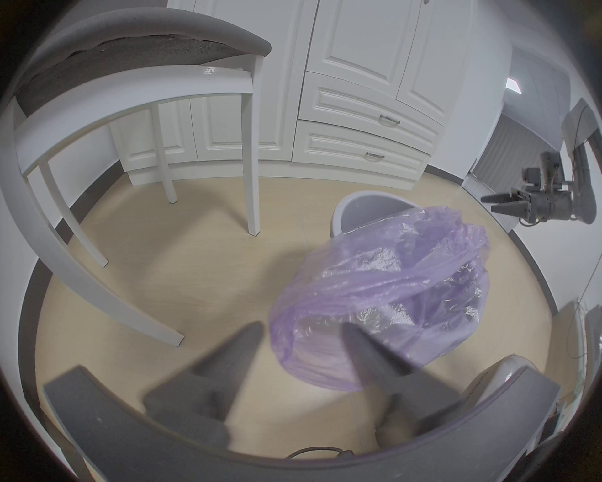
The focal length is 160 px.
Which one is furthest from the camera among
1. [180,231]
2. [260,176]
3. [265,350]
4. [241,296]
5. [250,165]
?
[260,176]

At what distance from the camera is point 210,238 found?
42.8cm

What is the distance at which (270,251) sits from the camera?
432 mm

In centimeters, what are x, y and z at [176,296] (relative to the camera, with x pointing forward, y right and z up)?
(30.2, -28.2, -12.4)

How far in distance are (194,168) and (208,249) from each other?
448 mm

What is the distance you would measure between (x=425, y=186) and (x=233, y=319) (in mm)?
1510

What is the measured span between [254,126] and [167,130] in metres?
0.512

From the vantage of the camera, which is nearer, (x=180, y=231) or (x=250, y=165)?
(x=250, y=165)

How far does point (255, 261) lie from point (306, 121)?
55.3 centimetres

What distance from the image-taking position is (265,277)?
0.377m

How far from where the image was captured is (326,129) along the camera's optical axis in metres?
0.575

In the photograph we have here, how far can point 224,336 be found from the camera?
27.7 cm

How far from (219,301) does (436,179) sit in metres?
2.096

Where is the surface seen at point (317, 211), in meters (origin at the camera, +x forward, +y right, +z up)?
(0.585, 0.063, 0.113)

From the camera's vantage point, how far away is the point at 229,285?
347mm

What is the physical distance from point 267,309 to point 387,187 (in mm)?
909

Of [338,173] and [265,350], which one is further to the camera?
[338,173]

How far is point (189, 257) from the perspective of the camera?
375 mm

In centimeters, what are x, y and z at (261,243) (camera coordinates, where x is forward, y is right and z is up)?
(44.6, -10.9, -0.3)

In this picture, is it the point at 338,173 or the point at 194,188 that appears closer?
the point at 194,188

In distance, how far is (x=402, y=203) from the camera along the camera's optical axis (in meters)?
0.248

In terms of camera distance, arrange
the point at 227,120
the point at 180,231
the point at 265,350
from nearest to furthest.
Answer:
the point at 265,350 < the point at 180,231 < the point at 227,120

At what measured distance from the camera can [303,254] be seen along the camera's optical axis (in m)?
0.443
